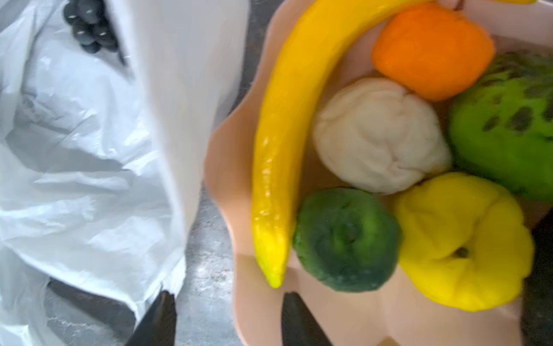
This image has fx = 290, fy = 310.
[INFO] the wavy pink plate at [414, 332] observed depth (metres): 0.207
[INFO] pixel [238, 309] distance from viewpoint (metres): 0.170
[INFO] distance from pixel [404, 229] to the wavy pink plate at [414, 332] (metres): 0.075
[INFO] pixel [331, 147]–pixel [355, 241] distance (metres): 0.050
[INFO] pixel [344, 274] → pixel [355, 186] length (metres): 0.048
[INFO] depth of pixel [404, 229] (metres): 0.172
[INFO] depth at pixel [344, 274] (metres): 0.150
[INFO] camera range to pixel [355, 186] (metres): 0.177
